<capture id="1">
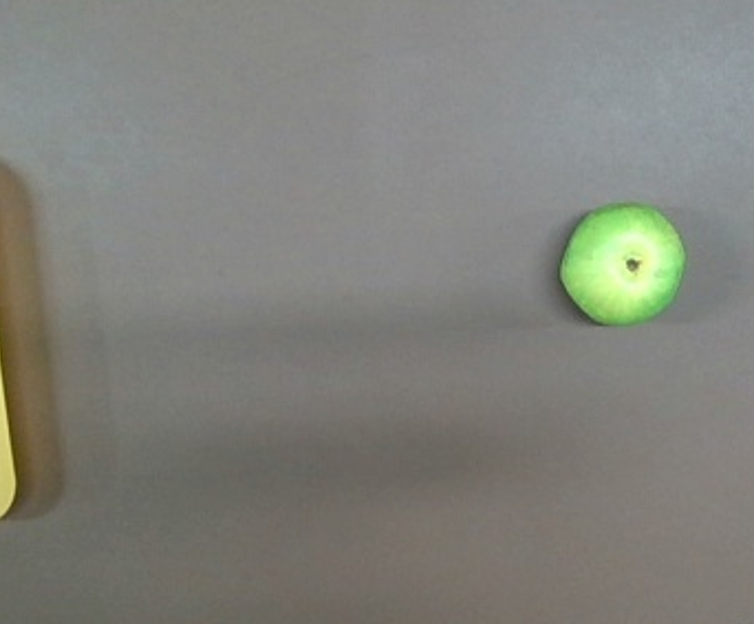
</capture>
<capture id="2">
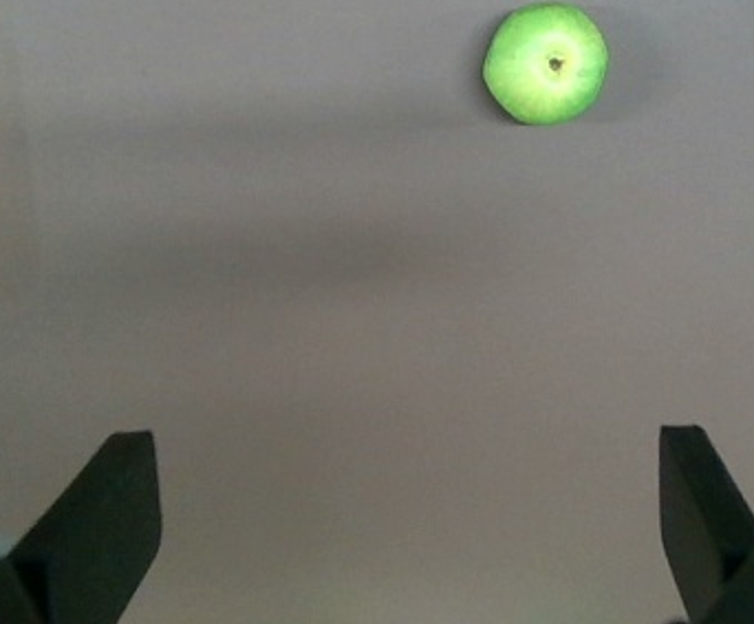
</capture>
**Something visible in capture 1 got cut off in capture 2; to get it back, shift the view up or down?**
up

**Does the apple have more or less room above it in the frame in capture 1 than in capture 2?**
more

